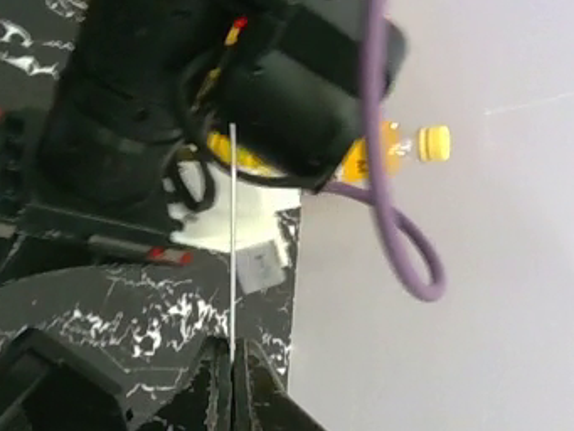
range to the spot at pixel (x=95, y=115) ... 26.4 centimetres
greater camera distance (the spot at pixel (x=197, y=337), the spot at pixel (x=290, y=307)) ... the spot at pixel (x=290, y=307)
distance camera to the spot at pixel (x=504, y=302) ... 75.8 centimetres
camera-to-spot at pixel (x=350, y=214) distance ... 86.3 centimetres
